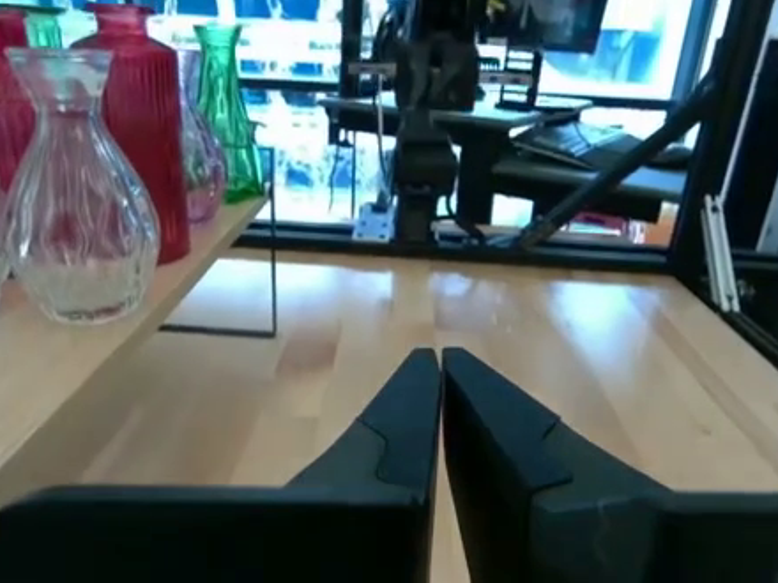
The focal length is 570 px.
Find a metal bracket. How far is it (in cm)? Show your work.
Pixel: (720, 265)
Opposite edges: (707, 197), (727, 311)
Apparent size = √((727 - 707)² + (311 - 197)²) = 116 px
Real size ≈ 14.7 cm
Distance from the camera = focal length · real size / apparent size = 570 · 14.7 / 116 = 72.2 cm
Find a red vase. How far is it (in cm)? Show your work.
Pixel: (142, 96)
Opposite edges: (106, 4), (187, 205)
Apparent size = √((187 - 106)² + (205 - 4)²) = 217 px
Real size ≈ 10.7 cm
Distance from the camera = focal length · real size / apparent size = 570 · 10.7 / 217 = 28.1 cm
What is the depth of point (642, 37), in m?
2.874
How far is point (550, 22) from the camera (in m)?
1.240
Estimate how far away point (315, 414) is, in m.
0.438
